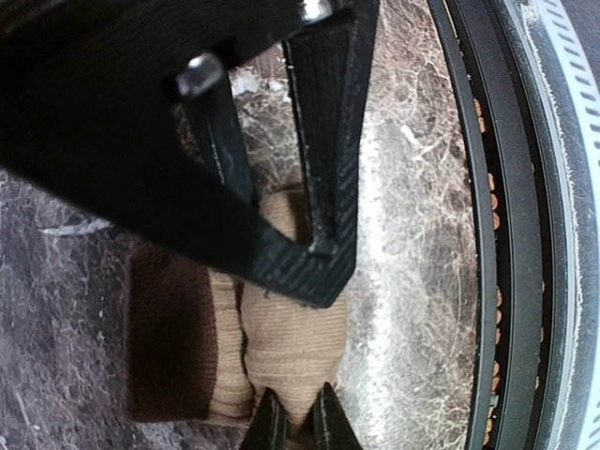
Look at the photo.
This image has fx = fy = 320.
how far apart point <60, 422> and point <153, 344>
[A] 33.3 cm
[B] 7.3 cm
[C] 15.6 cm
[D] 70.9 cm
[B] 7.3 cm

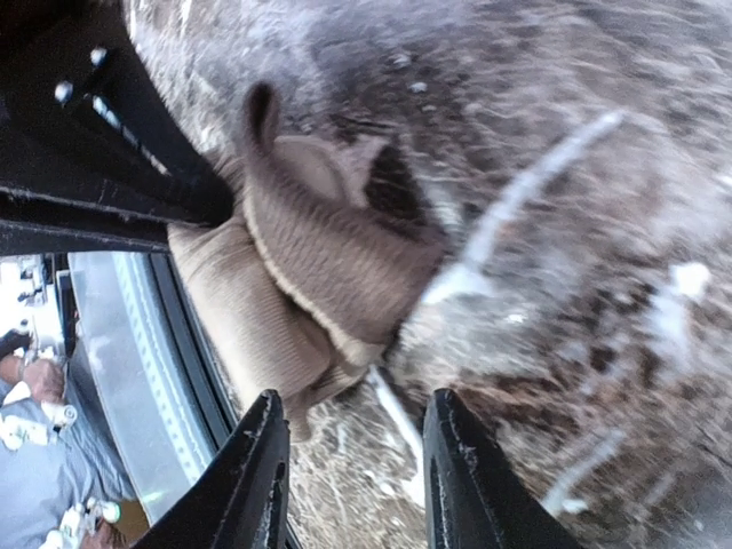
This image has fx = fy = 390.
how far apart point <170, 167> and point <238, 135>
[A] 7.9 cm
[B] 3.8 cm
[B] 3.8 cm

